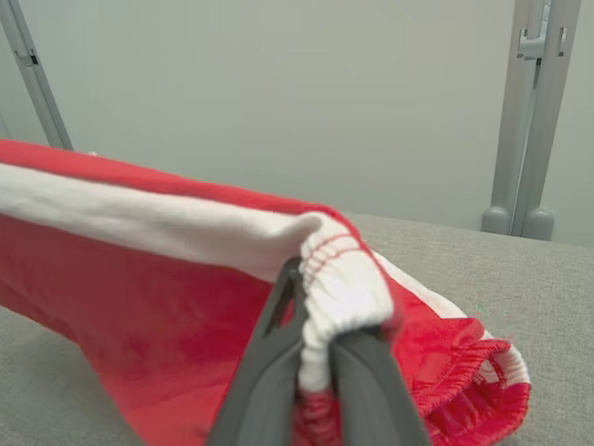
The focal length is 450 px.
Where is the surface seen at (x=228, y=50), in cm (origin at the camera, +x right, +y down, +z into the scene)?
(-11.4, -28.6, 74.9)

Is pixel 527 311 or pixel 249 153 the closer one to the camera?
pixel 527 311

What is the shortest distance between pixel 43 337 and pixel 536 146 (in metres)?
0.62

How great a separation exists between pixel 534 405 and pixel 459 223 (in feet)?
1.61

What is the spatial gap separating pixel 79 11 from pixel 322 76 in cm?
50.6

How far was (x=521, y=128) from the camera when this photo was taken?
607mm

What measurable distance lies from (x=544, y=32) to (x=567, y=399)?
0.48 meters

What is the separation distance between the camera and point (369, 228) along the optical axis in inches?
16.73

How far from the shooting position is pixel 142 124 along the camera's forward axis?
910 mm

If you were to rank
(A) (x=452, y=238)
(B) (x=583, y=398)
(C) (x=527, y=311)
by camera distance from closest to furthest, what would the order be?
(B) (x=583, y=398) → (C) (x=527, y=311) → (A) (x=452, y=238)

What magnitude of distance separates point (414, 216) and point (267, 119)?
0.30 metres

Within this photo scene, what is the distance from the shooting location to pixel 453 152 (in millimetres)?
661

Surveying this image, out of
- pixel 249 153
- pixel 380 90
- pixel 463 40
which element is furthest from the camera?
pixel 249 153

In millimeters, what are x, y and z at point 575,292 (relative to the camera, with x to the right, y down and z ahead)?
(202, 51, 319)

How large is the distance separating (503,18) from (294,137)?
35.5cm

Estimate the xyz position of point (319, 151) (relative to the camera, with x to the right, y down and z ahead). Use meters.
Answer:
(0.039, -0.121, 0.758)

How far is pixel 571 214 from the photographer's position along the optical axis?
0.63 metres

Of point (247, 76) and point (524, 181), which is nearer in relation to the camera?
point (524, 181)

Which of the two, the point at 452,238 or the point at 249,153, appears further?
the point at 249,153

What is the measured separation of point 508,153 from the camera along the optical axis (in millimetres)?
628

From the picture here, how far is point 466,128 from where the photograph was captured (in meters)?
0.64

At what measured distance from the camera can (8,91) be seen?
928 millimetres

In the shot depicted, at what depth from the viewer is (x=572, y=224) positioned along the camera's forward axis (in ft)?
2.09
